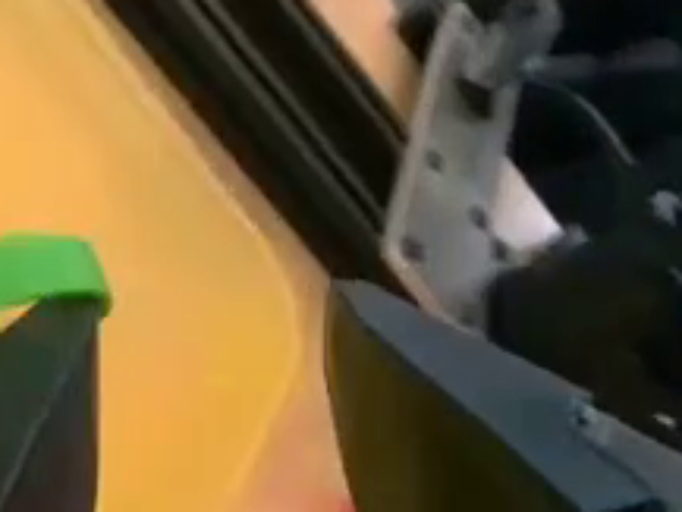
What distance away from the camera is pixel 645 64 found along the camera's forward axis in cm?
123.4

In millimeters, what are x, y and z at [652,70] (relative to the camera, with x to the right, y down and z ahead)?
(335, -209, 1216)

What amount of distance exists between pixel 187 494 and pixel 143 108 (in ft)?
0.365

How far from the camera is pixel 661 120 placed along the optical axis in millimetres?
1208

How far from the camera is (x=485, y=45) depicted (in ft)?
1.501

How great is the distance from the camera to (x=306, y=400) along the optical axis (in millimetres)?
312

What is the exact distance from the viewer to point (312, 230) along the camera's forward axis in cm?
33.8

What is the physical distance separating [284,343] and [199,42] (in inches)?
3.72

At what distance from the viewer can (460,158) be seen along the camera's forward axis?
40.5cm

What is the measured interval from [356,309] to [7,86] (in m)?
0.180

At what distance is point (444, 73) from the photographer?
0.430 metres

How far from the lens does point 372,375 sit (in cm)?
9.4

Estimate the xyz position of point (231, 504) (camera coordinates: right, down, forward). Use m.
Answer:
(-0.029, 0.063, 0.268)

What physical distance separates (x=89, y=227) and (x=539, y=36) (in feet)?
0.885

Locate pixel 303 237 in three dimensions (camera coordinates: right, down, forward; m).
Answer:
(-0.013, -0.006, 0.338)

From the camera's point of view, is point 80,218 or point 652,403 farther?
point 652,403

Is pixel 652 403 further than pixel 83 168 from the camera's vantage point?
Yes

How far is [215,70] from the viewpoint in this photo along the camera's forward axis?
1.018ft

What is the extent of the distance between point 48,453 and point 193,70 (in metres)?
0.248
